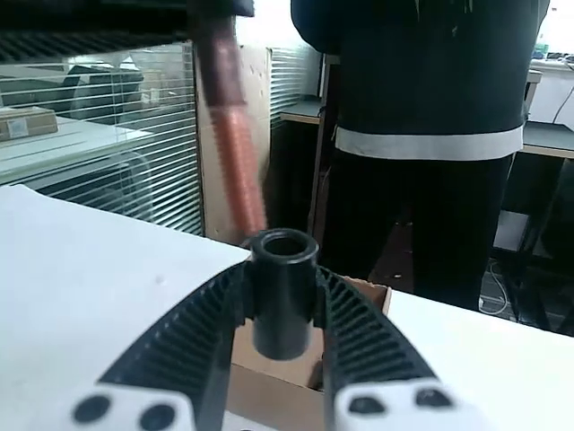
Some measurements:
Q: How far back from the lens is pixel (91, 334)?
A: 0.383 m
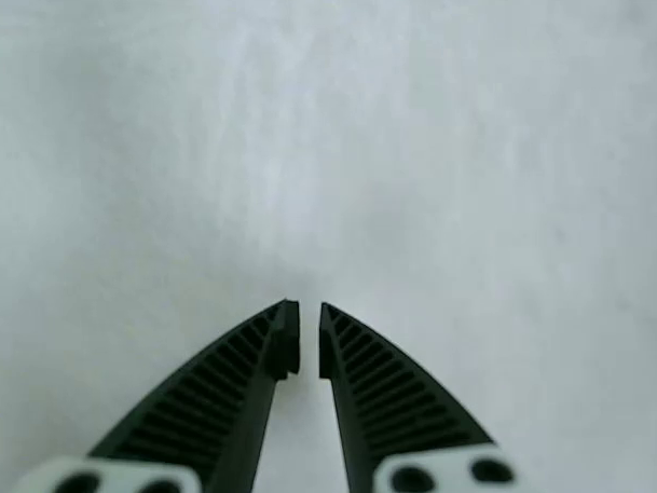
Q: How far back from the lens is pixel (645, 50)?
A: 0.130 m
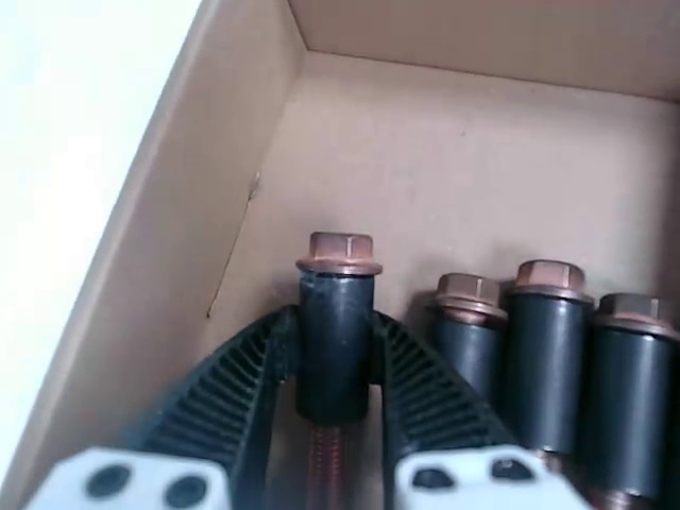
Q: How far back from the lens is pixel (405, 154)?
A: 0.152 m
